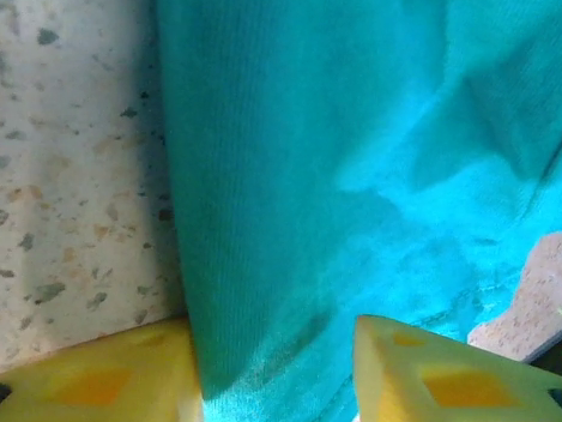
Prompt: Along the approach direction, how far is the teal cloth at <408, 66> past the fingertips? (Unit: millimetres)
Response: 19mm

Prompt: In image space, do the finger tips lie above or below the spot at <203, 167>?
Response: below

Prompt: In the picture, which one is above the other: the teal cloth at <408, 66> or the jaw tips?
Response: the teal cloth at <408, 66>

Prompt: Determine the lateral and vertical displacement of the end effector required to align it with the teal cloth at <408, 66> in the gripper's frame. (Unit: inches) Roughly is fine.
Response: 1in to the right, 2in up

